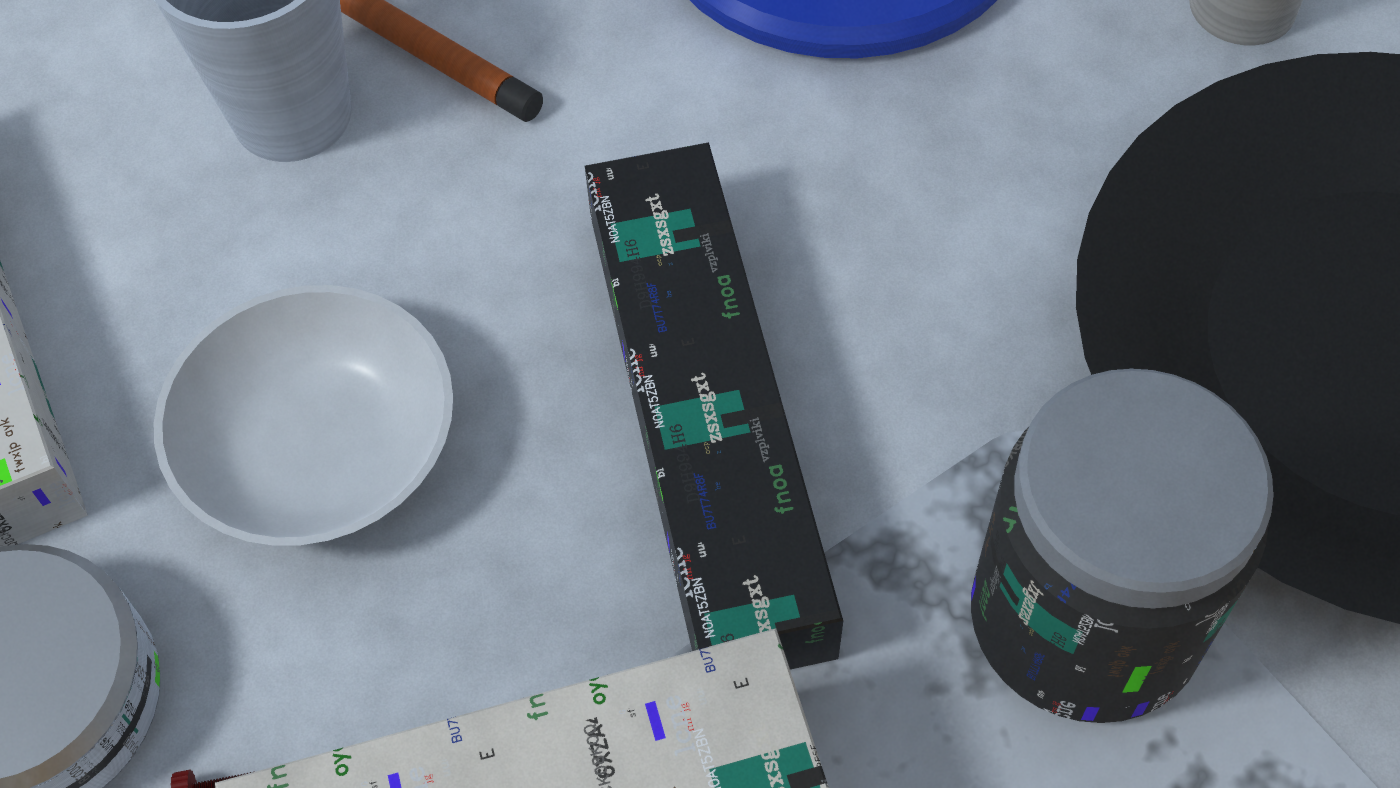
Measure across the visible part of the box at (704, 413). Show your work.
Real span ≈ 4.8 cm
Edges: (640, 429), (779, 396)
Apparent span = √((779 - 640)² + (429 - 396)²) = 143 px
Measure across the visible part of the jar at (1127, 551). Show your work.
Real span ≈ 7.5 cm
Edges: (1002, 476), (1229, 612)
Apparent span = √((1229 - 1002)² + (612 - 476)²) = 265 px
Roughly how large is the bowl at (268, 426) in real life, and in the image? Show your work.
Real span ≈ 10.2 cm
Edges: (159, 463), (447, 367)
Apparent span = √((447 - 159)² + (463 - 367)²) = 304 px
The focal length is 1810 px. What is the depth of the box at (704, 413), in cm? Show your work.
Depth = focal length · real span / apparent span = 1810 · 4.8 / 143 = 60.8 cm
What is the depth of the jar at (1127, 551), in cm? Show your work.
Depth = focal length · real span / apparent span = 1810 · 7.5 / 265 = 51.2 cm
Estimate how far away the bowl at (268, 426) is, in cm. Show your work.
Depth = focal length · real span / apparent span = 1810 · 10.2 / 304 = 60.7 cm
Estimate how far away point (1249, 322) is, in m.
0.655
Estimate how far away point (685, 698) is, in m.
0.528
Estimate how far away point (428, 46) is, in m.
0.717
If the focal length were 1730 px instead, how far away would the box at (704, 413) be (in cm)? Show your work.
Depth = focal length · real span / apparent span = 1730 · 4.8 / 143 = 58.1 cm
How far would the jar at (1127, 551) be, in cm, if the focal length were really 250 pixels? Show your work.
Depth = focal length · real span / apparent span = 250 · 7.5 / 265 = 7.1 cm
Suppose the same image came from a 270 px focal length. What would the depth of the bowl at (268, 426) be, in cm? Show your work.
Depth = focal length · real span / apparent span = 270 · 10.2 / 304 = 9.1 cm
